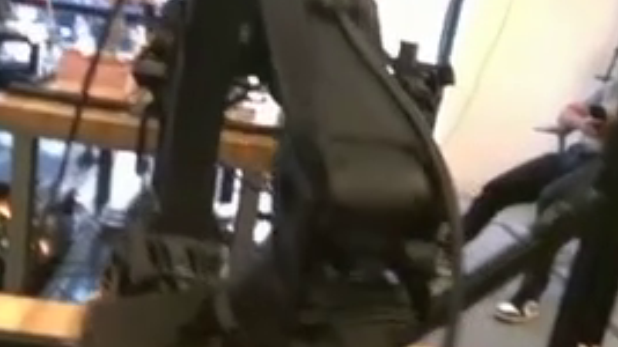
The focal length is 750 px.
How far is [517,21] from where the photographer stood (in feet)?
13.46

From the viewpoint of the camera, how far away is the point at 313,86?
0.34 m

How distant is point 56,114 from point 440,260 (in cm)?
165.0

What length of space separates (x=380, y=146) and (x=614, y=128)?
332 millimetres

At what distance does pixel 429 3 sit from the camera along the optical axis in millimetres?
4083

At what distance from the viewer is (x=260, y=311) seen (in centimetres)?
35.3

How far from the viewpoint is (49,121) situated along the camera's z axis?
182.7 cm

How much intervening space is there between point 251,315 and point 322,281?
2.11 inches

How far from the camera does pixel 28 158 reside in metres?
1.88

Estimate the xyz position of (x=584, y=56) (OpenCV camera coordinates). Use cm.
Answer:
(144.8, -60.2, 409.3)

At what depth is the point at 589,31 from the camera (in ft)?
13.37

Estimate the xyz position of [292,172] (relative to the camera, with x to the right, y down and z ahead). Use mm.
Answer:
(-7, 0, 332)

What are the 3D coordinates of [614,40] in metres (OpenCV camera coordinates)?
(1.585, -0.677, 4.050)

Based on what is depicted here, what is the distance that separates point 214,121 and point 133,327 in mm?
202

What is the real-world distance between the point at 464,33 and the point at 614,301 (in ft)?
12.00

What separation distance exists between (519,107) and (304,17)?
12.978 feet

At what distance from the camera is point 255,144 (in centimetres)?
168.3

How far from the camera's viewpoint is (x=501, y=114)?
4159mm
